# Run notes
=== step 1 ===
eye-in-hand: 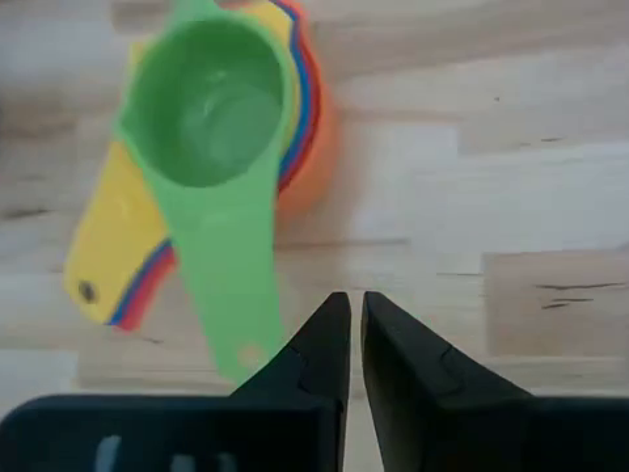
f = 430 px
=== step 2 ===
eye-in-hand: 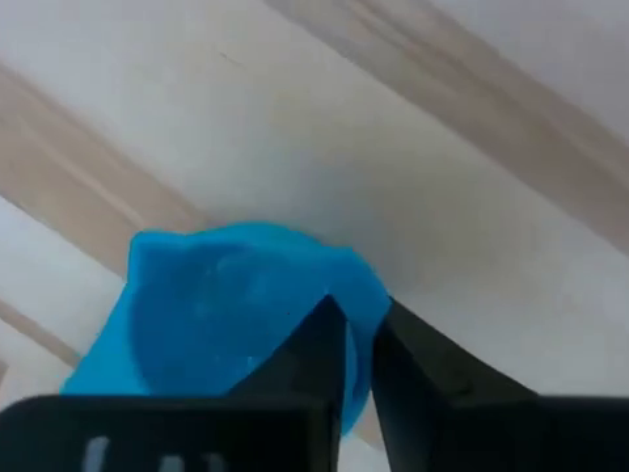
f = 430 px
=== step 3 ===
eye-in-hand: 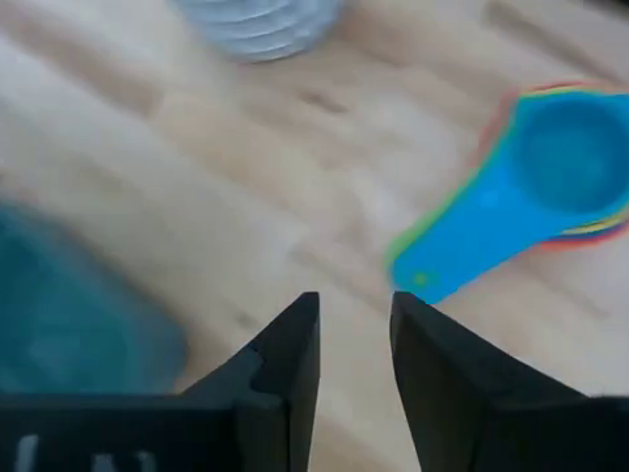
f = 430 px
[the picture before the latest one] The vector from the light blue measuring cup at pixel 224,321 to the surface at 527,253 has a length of 8.3 cm.
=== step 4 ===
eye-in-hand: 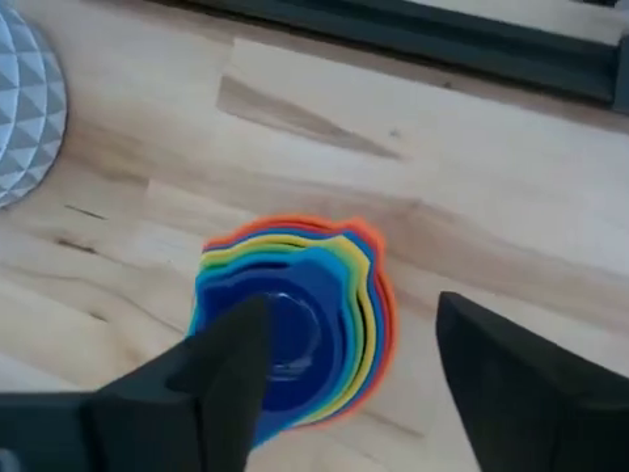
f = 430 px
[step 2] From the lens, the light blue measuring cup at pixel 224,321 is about 10.9 cm away.
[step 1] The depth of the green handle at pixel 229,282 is 15.5 cm.
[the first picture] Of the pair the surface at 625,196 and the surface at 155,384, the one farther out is the surface at 155,384.
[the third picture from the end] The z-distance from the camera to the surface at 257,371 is 6.5 cm.
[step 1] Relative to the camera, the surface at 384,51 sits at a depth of 20.8 cm.
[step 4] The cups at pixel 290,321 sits 14.7 cm from the camera.
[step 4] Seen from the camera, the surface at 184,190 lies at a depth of 24.0 cm.
